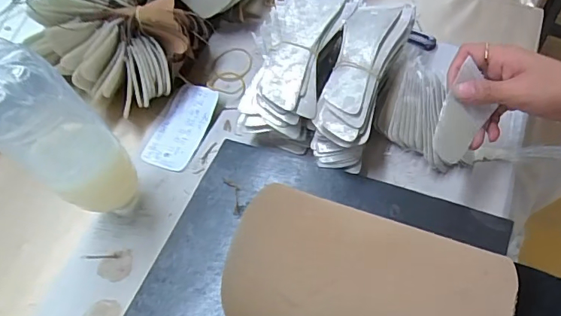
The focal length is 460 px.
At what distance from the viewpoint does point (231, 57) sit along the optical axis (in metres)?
0.588

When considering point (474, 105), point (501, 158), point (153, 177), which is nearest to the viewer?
point (474, 105)

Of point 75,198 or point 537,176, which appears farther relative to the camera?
point 537,176

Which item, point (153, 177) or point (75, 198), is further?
point (153, 177)

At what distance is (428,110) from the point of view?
0.462 meters

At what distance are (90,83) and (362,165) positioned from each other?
30.0cm

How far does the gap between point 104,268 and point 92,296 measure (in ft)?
0.086

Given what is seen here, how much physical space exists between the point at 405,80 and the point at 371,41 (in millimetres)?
54

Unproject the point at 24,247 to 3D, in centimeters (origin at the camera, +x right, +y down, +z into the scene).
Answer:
(-23.9, 8.8, 49.6)

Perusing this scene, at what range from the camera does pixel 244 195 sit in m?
0.464

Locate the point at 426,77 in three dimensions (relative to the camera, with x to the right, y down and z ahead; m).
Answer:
(0.158, -0.086, 0.479)

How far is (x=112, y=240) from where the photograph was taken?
0.483 m

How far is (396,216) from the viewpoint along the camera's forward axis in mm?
430

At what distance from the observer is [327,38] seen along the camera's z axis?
503 millimetres

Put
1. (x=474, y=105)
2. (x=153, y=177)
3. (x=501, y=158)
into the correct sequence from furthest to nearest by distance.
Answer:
(x=153, y=177)
(x=501, y=158)
(x=474, y=105)

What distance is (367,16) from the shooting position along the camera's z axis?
506mm

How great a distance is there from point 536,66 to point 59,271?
1.553 feet

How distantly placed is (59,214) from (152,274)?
0.131m

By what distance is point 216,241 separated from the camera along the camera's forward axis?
44.3 centimetres

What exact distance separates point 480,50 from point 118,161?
0.331m

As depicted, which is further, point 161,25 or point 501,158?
point 161,25

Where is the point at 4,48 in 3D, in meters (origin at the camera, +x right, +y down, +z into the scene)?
(-0.171, -0.068, 0.343)

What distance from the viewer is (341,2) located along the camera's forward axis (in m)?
0.517
